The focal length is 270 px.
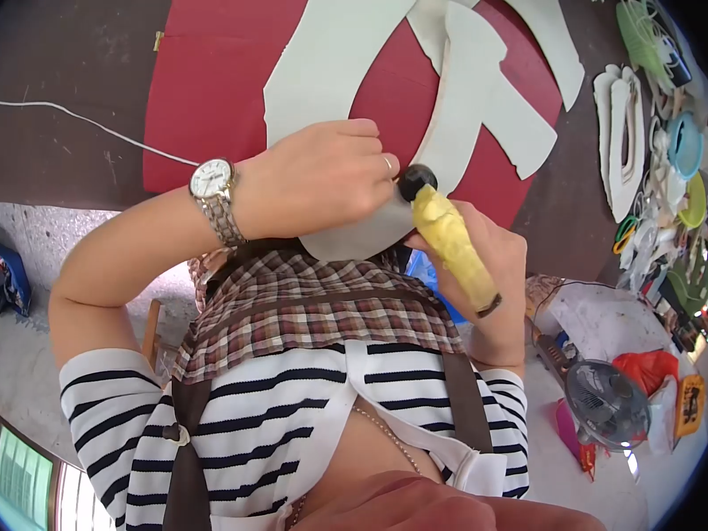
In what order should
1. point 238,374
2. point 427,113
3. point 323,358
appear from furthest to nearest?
point 427,113 → point 323,358 → point 238,374

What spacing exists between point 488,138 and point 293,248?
0.772ft

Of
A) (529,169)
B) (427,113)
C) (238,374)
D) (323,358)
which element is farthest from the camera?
(529,169)

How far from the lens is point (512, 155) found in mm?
241

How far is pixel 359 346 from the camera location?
205mm

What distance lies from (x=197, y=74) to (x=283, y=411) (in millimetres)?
263

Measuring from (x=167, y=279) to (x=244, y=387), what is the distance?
1.148m

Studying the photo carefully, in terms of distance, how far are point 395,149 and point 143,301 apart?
4.438ft

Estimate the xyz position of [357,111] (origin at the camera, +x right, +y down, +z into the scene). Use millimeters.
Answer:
(5, -122, 194)

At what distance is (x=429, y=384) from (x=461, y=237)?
118mm

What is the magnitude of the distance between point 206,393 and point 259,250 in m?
0.182

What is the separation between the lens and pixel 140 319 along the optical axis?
1054 mm

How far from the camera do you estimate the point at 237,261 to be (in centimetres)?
32.1

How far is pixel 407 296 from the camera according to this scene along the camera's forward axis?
9.33 inches

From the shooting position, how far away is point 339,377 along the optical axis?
0.178 metres

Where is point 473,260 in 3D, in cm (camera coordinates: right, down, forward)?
(7.3, -0.3, 15.5)

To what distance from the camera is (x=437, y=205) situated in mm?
170

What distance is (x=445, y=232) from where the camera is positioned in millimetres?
168

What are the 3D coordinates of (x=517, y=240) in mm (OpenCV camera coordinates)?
(132, -19, 191)

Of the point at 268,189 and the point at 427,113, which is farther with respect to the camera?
the point at 427,113

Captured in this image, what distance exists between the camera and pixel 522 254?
19.8cm

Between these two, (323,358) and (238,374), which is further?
(323,358)

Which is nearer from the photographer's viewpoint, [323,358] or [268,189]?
[268,189]
